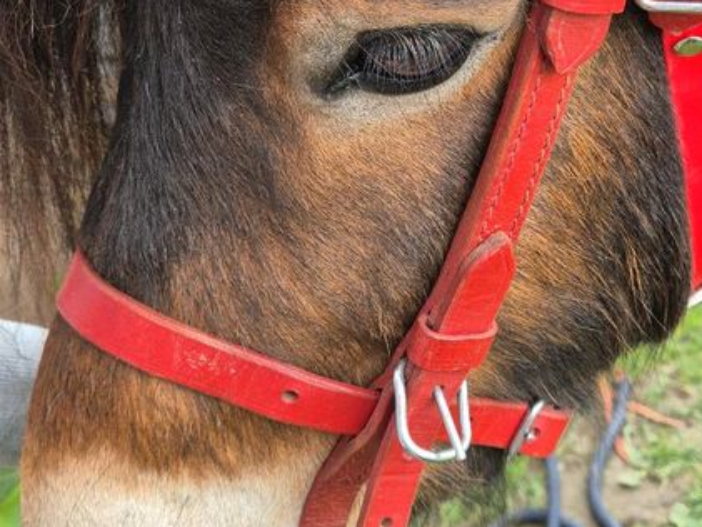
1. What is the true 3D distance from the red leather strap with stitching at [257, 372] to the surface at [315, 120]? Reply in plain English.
Estimated: 8.0 centimeters.
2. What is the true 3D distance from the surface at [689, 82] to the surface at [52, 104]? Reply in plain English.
Estimated: 21.0 centimeters.
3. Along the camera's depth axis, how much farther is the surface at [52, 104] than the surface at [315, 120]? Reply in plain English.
I'd say 6.9 centimeters.
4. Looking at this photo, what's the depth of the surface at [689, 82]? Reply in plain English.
Its depth is about 45.0 centimeters.
